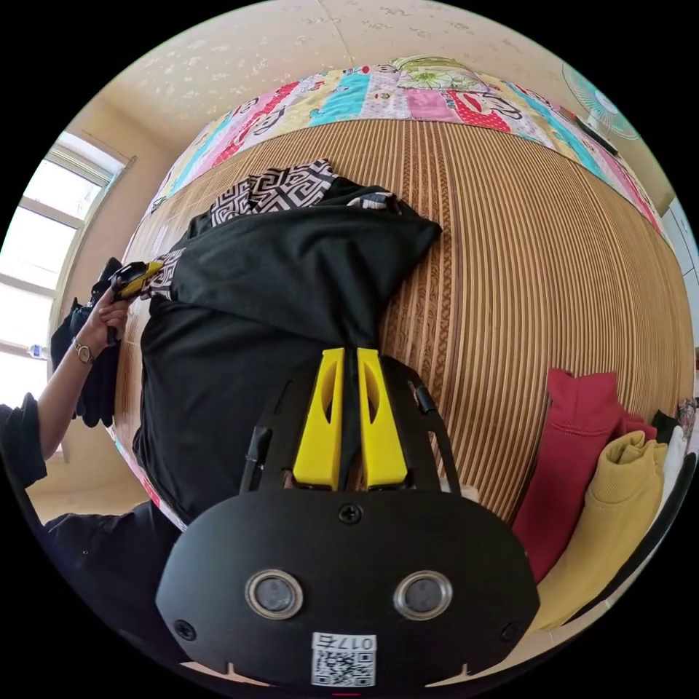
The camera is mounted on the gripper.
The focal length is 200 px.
1. Which one's nearer, point column 346, row 530 or point column 279, row 448?
A. point column 279, row 448 B. point column 346, row 530
B. point column 346, row 530
2. Give me the depth of point column 400, row 293.
A. 8 inches B. 2 inches C. 4 inches
A. 8 inches
3. Is point column 408, row 285 more than 6 inches from where the picture was taken?
A. Yes B. No
A. Yes
4. Looking at this photo, what's the depth of point column 296, row 497?
A. 4 inches B. 2 inches
B. 2 inches
5. So how far away from us is point column 428, row 240 in this picture?
A. 4 inches B. 7 inches
B. 7 inches
6. I'm wondering how far point column 400, row 293 is from point column 279, row 448.
A. 14 inches B. 27 inches C. 4 inches D. 7 inches
D. 7 inches
